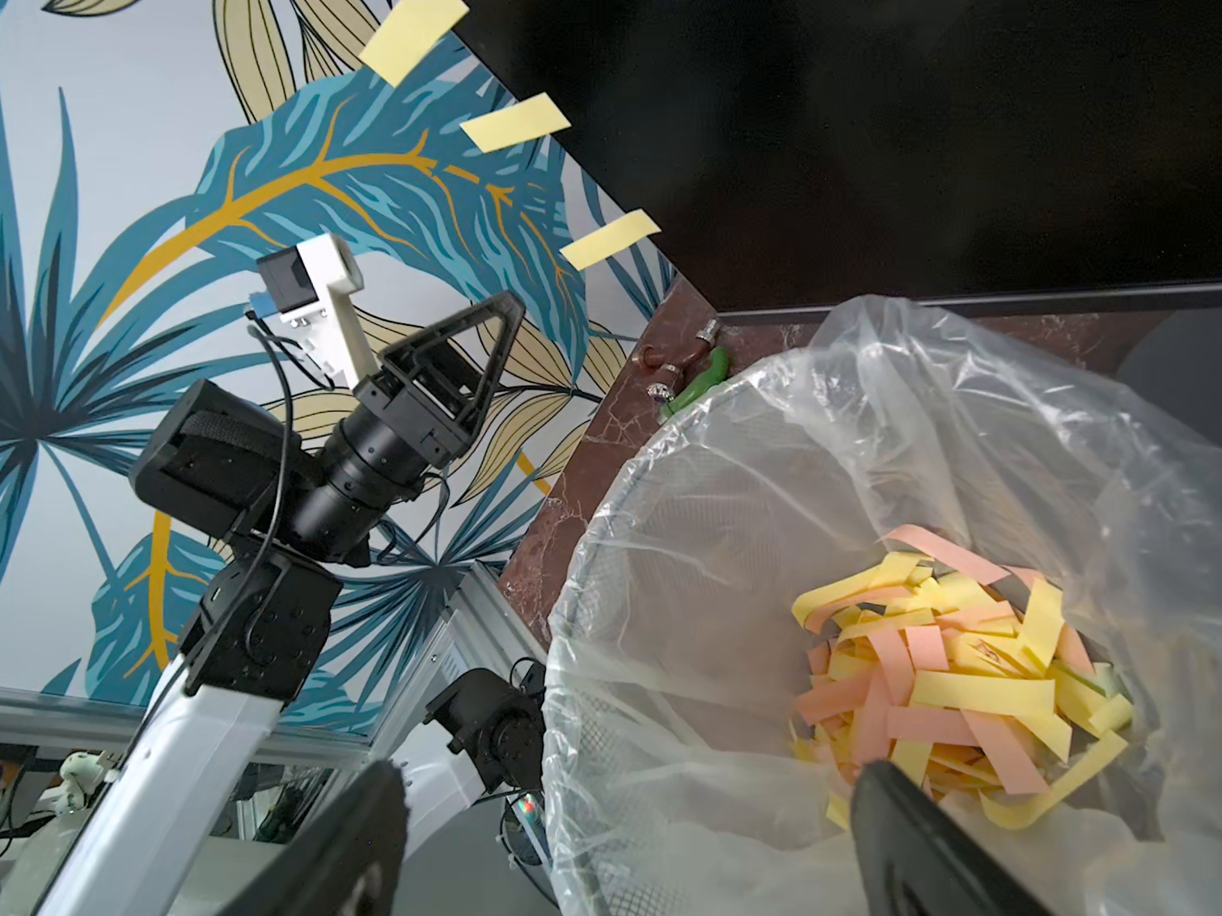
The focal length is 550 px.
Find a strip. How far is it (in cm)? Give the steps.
Location: (917, 537)
Edge pixels: (895, 529), (999, 578)
Size in pixels = √((999 − 895)² + (578 − 529)²) = 115 px
Physical size ≈ 6.8 cm
Depth = focal length × physical size / size in pixels = 550 × 6.8 / 115 = 32.5 cm
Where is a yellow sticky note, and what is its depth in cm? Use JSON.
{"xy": [529, 119], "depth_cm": 27.8}
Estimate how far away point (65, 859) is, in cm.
29.8
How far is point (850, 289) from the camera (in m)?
0.313
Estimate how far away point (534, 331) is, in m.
0.718
